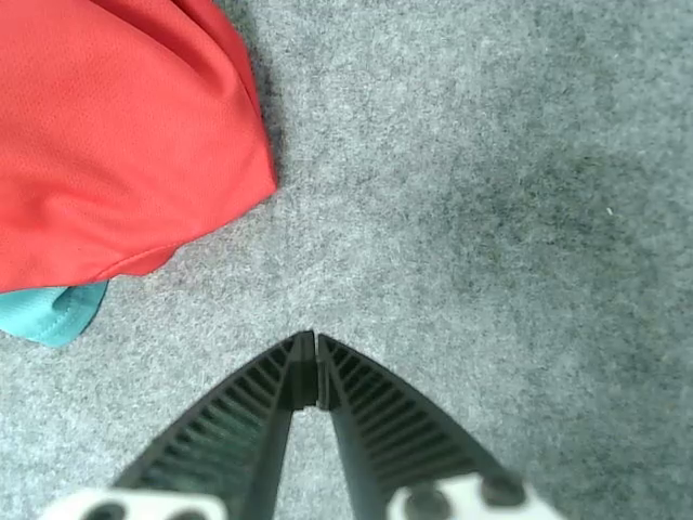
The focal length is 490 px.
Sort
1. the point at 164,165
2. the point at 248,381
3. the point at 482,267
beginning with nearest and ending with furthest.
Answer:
the point at 248,381, the point at 164,165, the point at 482,267

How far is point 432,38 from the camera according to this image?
214mm

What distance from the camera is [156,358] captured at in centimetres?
23.3

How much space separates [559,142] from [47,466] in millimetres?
284

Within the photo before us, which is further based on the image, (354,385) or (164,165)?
(164,165)

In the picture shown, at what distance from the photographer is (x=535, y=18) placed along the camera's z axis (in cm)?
20.8

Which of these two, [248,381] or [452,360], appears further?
[452,360]

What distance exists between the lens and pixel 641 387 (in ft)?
0.67

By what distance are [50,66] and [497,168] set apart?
172 mm

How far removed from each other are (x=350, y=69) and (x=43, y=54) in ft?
0.39

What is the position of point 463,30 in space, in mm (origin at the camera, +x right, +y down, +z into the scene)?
(52, -99, 212)

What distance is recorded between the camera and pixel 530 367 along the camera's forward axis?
20.9 cm

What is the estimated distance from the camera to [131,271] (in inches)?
8.62

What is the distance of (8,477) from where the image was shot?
0.24 m

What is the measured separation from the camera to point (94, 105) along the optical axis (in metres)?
0.17

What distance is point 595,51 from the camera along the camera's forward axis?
0.671 ft

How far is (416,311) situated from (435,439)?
13.0cm

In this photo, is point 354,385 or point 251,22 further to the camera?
point 251,22

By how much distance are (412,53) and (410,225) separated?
0.247ft

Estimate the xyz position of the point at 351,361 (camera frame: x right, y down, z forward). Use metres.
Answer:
(0.002, 0.024, 0.116)

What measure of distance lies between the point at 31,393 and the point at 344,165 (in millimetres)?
191

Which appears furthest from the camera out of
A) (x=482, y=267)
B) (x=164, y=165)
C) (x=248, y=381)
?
(x=482, y=267)

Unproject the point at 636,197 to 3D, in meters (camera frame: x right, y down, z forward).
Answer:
(0.121, -0.026, 0.203)
